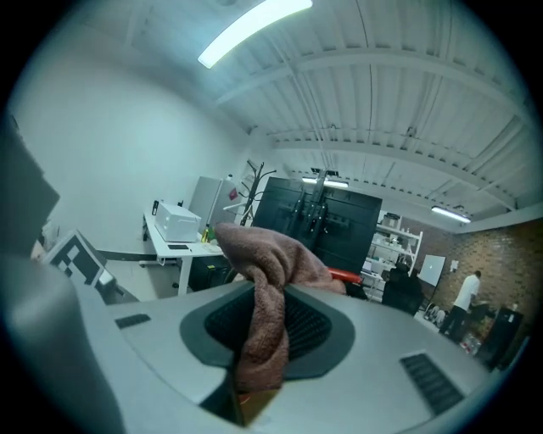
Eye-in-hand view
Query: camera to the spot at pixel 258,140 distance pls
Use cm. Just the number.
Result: 243.0
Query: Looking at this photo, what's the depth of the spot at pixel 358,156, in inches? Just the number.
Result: 85.2
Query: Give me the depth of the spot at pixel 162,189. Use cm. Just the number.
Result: 145.2
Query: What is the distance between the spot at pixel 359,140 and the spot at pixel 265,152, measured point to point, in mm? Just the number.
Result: 1880
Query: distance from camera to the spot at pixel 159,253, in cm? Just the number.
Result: 70.8
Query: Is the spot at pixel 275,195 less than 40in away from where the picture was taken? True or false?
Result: False.
